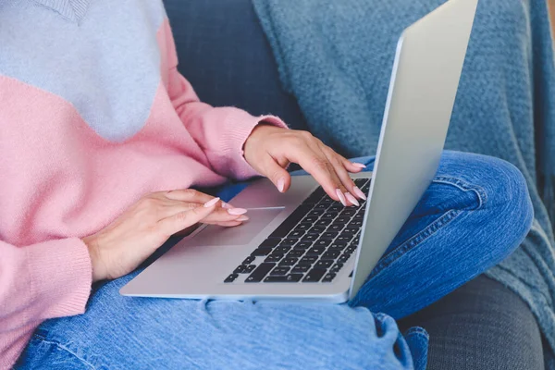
Estimate how far from the lens the laptop keyboard is.
=> 42.8 in.
